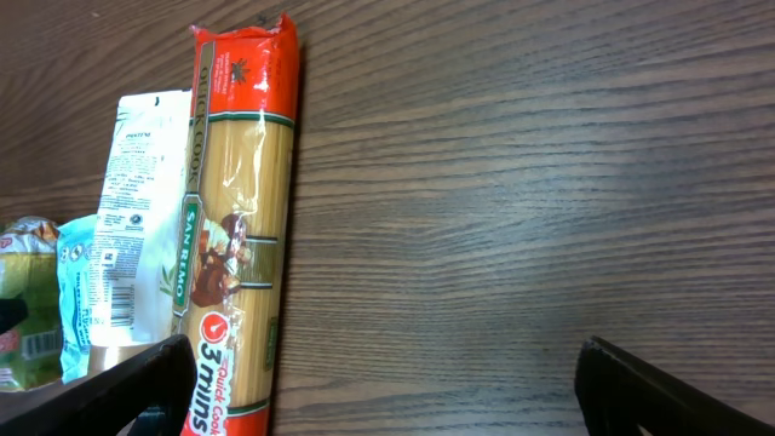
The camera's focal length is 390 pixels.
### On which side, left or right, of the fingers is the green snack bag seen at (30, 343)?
left

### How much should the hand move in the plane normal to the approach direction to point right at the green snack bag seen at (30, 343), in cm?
27.7cm to the left / 14.5cm down

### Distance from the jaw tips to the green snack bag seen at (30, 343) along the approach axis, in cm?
16.2cm

